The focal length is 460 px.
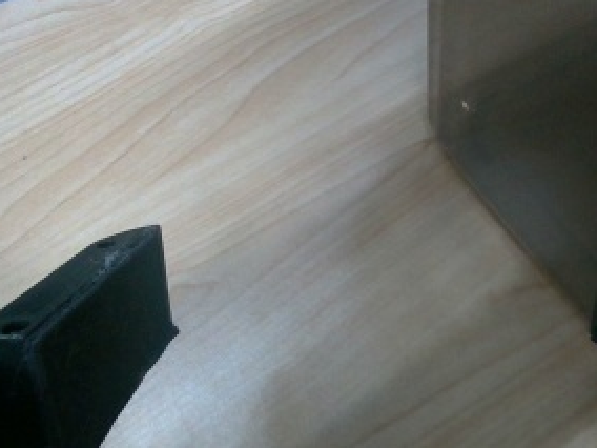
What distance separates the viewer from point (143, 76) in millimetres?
201

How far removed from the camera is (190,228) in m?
0.163

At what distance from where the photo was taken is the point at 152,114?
0.624ft

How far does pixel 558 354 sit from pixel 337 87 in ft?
0.407

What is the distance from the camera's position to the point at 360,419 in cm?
12.5

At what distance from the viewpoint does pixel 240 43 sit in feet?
0.665

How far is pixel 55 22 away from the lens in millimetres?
227

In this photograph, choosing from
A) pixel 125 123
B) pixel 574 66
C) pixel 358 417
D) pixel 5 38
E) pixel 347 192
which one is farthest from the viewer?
pixel 5 38

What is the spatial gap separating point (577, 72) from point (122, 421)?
14.6 centimetres

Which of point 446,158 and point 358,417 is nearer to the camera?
point 358,417

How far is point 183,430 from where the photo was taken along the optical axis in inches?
5.20

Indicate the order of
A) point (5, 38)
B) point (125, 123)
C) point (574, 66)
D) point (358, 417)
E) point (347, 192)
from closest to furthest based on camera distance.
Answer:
1. point (574, 66)
2. point (358, 417)
3. point (347, 192)
4. point (125, 123)
5. point (5, 38)

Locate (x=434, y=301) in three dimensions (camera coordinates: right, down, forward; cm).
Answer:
(4.2, 2.4, 13.7)

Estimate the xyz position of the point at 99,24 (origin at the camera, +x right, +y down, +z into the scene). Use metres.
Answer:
(-0.092, -0.093, 0.222)

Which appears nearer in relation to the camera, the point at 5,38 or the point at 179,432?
the point at 179,432

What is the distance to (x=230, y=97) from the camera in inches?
7.41

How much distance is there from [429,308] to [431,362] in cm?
1.6

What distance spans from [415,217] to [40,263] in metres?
0.130

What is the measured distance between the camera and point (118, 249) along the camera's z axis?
8.0 centimetres

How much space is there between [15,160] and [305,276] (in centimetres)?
12.8

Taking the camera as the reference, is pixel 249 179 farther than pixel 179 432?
Yes

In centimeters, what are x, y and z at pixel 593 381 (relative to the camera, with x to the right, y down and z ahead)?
(8.3, 4.4, 11.9)

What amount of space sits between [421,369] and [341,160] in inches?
3.05
